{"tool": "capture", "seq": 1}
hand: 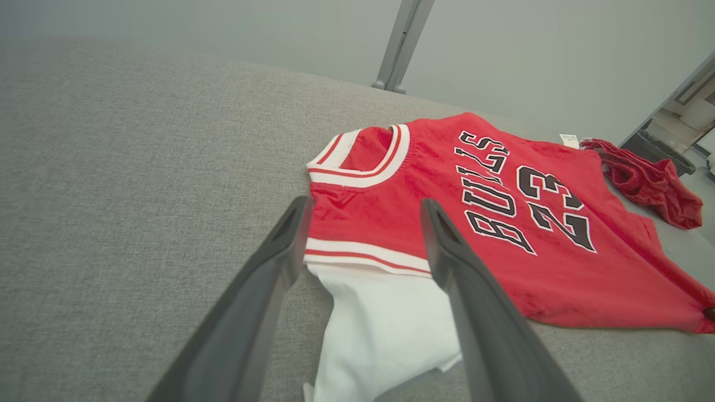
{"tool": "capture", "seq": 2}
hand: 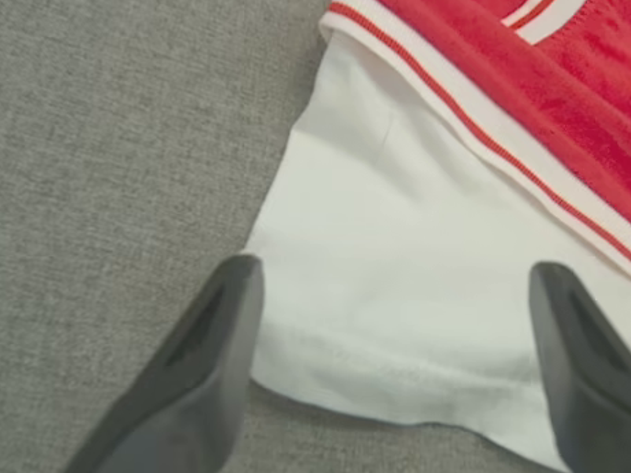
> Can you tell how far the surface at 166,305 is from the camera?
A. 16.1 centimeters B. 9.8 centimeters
A
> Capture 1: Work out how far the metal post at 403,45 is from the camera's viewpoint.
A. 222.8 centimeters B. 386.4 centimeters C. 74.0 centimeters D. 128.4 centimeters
C
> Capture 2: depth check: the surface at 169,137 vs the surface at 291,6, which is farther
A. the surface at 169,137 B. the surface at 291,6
B
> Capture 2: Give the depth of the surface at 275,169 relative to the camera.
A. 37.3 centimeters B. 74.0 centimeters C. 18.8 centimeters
C
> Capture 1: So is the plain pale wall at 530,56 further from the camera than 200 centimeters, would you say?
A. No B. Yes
A
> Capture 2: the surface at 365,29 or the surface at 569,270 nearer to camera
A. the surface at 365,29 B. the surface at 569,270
B
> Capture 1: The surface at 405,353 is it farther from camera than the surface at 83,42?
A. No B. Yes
A
